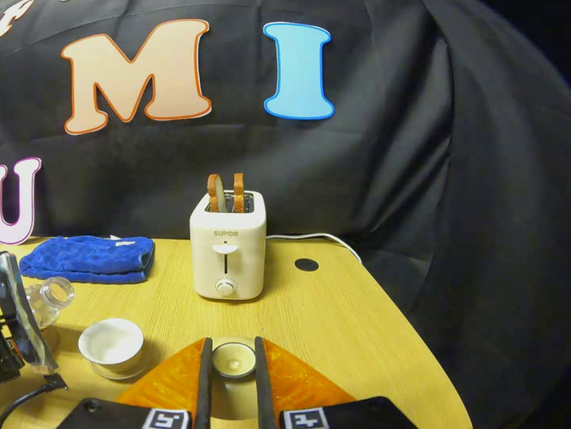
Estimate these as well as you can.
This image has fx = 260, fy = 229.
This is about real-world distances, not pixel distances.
The straight-line distance between the point at (403, 297) and the point at (56, 324) is 34.6 inches.
Between the point at (403, 297) and the point at (43, 104), the more distant from the lens is the point at (403, 297).
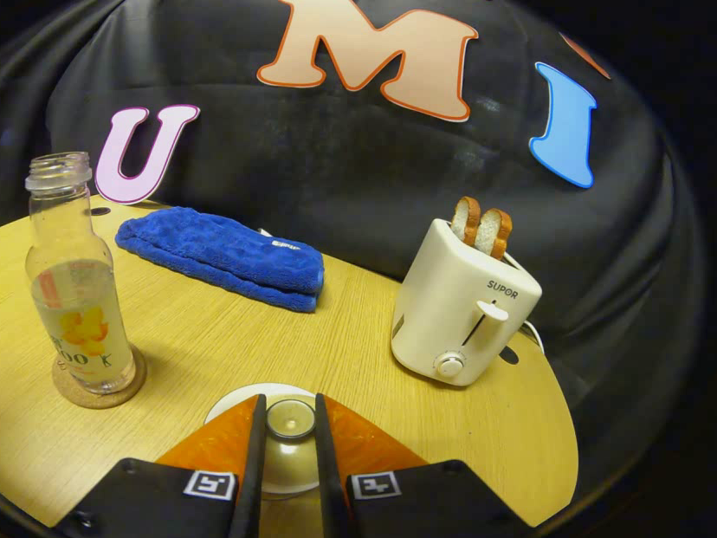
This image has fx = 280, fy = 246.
The straight-line distance between the round cork coaster @ (107, 400) and the folded blue towel @ (227, 257) is 10.5 inches.
Between the round cork coaster @ (107, 400) and the folded blue towel @ (227, 257), the more distant from the lens is the folded blue towel.
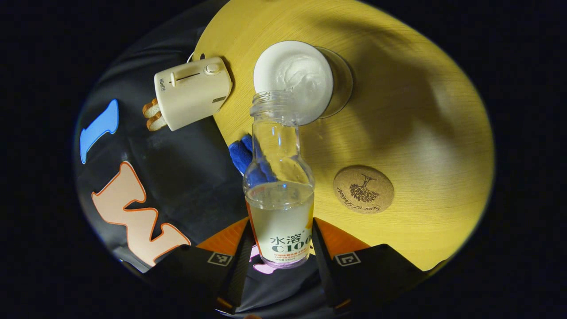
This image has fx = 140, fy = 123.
The straight-line distance between the point at (387, 229) and the point at (286, 153) is 8.9 inches.
Between the point at (394, 172) and the point at (387, 229), the more distant from the lens is the point at (387, 229).
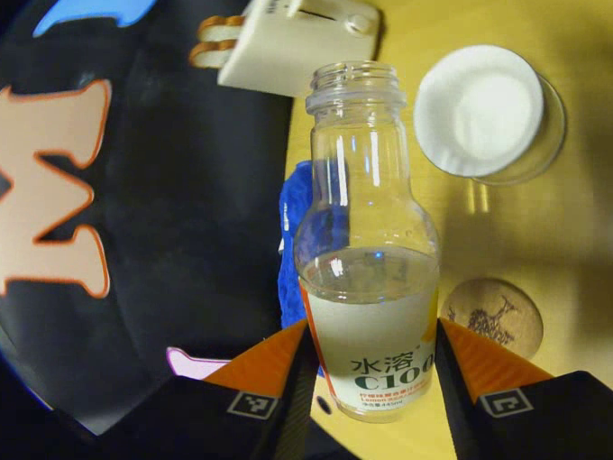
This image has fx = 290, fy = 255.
The straight-line distance between the white teacup @ (483, 109) and the cork coaster @ (496, 316) is 6.2 inches.
